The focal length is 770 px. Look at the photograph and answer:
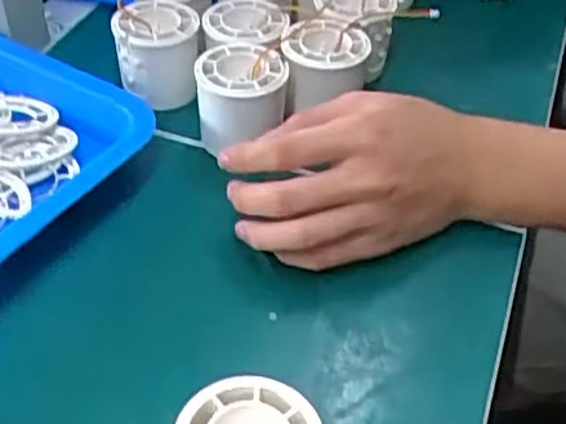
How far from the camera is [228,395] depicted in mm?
292

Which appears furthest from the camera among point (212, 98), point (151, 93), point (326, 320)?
point (151, 93)

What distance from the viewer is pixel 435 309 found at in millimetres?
398

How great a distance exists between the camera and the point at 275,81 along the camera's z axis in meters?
0.439

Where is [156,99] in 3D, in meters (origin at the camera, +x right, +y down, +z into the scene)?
(-0.083, -0.074, 0.503)

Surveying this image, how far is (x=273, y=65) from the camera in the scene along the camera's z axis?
0.449 m

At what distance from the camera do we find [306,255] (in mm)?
393

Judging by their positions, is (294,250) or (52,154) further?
(52,154)

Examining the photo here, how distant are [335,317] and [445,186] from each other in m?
0.090

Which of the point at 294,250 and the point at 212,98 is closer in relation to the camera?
the point at 294,250

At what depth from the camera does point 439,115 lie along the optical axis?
1.337 ft

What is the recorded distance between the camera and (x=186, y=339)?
402 millimetres

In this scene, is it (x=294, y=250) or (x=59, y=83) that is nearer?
(x=294, y=250)

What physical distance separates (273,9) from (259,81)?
80mm

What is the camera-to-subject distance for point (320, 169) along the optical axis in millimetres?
383

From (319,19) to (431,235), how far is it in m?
0.157

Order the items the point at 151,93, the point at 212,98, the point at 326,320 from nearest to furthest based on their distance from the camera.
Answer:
the point at 326,320 < the point at 212,98 < the point at 151,93

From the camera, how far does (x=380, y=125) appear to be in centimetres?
37.9

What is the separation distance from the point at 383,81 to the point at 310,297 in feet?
0.742

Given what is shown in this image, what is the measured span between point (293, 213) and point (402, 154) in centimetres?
6.3

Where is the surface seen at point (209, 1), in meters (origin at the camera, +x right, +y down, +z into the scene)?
(-0.049, -0.139, 0.507)

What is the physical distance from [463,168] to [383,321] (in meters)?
0.091

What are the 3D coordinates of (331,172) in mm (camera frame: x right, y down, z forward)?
(24, -20, 377)
